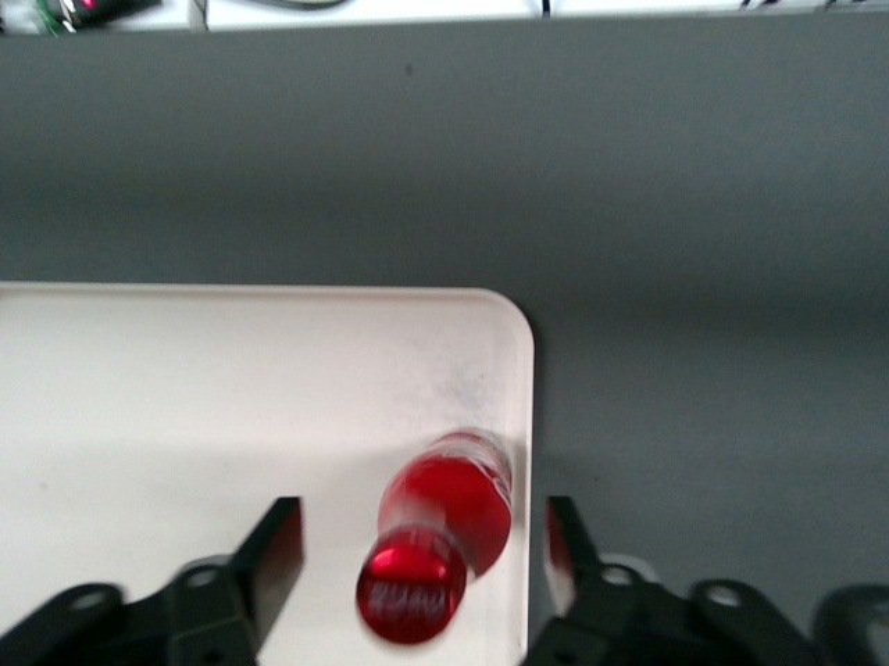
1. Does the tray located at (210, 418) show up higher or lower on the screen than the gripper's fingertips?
higher
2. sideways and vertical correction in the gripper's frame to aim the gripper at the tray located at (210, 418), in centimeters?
left 14.0 centimeters, then down 2.1 centimeters
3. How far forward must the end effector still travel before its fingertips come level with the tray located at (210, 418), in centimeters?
17.2 centimeters
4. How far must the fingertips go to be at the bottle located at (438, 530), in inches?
0.7 inches
